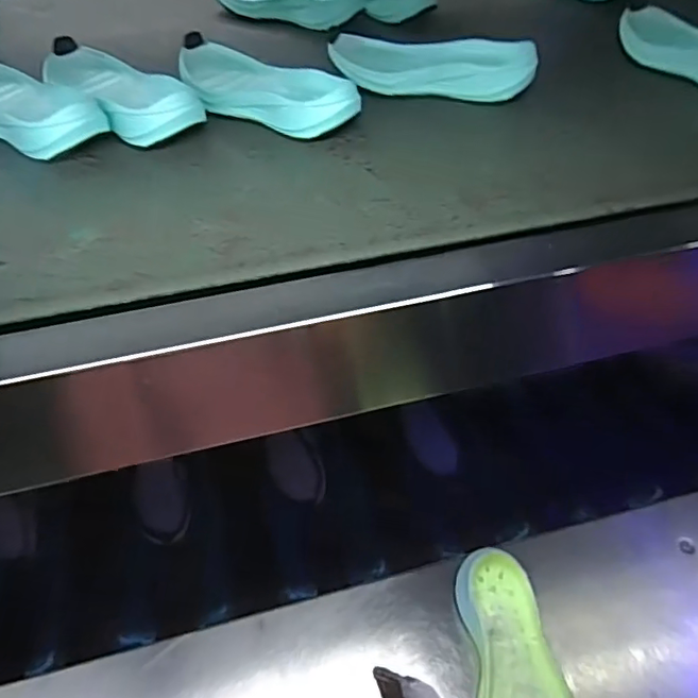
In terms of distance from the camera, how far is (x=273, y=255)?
1.350 ft

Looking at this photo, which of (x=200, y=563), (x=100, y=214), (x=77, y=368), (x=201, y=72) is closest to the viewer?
(x=77, y=368)

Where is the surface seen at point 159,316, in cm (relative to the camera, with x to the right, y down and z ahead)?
(-11.4, -1.9, 36.1)

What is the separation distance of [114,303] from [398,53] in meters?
0.390

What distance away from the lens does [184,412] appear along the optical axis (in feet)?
2.527

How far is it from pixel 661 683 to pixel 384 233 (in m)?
0.536

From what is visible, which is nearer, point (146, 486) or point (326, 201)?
point (326, 201)

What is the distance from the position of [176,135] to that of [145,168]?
5.3 cm

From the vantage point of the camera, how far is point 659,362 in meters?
0.858

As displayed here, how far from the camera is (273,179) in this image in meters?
0.486

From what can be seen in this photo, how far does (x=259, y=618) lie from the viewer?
0.642m

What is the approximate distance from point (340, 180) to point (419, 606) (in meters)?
0.454

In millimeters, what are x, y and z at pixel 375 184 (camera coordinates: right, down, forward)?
(20, -127, 478)

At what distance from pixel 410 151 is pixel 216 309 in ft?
0.807

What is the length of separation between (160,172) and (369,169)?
16.8 cm

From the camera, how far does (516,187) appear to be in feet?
1.545

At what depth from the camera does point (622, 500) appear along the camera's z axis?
81.5 cm

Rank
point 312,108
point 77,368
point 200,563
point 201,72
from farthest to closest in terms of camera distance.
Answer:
point 200,563, point 201,72, point 312,108, point 77,368

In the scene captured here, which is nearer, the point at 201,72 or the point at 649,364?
the point at 201,72

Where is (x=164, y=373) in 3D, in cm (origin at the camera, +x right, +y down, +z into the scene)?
(-23.1, 3.1, 74.8)

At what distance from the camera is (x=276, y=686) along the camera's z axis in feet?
1.946

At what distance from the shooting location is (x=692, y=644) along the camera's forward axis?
0.633 meters
